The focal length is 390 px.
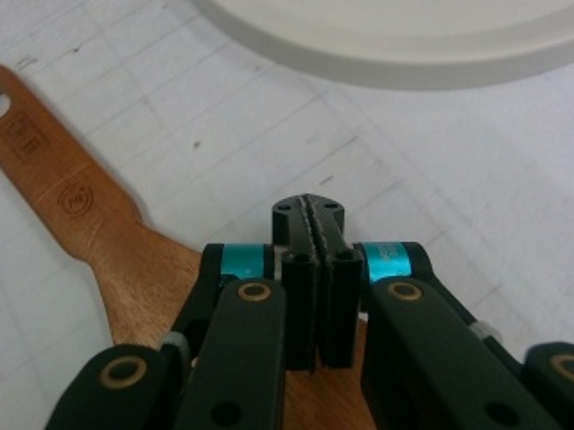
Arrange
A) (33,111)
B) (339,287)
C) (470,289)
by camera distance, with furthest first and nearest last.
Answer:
(33,111) > (470,289) > (339,287)

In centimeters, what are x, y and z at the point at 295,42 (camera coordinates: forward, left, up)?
(12.6, -0.2, 5.6)

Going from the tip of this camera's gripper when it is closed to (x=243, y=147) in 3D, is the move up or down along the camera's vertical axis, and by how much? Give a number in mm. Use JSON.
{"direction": "up", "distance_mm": 28}

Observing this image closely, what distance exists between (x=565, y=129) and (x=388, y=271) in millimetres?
86

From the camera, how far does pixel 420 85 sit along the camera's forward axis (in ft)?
0.41

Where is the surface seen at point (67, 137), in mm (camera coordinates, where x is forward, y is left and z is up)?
(131, 77, 27)

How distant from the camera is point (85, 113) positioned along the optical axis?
0.448 feet

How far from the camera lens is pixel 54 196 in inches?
4.83

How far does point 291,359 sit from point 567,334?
0.07 metres

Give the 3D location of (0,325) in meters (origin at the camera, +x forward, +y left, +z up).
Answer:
(0.114, 0.088, -0.034)

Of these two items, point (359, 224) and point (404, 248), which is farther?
point (359, 224)

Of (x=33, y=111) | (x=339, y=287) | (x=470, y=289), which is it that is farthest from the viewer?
(x=33, y=111)

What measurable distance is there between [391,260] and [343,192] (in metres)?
0.05

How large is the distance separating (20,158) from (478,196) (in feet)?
0.49

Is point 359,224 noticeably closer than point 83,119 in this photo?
Yes

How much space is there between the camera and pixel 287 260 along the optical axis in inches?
2.80

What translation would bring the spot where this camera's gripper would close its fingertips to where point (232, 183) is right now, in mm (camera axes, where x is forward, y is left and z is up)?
(11, 20, 16)

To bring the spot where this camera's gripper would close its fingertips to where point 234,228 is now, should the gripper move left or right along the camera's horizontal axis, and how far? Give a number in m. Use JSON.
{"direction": "left", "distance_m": 0.018}

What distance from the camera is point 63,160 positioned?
12.7cm

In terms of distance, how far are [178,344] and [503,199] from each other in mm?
98

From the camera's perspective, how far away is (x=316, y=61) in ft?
0.42

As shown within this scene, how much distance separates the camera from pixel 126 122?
0.439 feet

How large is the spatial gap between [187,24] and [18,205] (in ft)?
0.29

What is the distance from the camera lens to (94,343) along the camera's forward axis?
0.362 feet

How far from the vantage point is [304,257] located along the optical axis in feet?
0.24

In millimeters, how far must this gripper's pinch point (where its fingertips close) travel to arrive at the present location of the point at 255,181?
23

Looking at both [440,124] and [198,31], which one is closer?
[440,124]
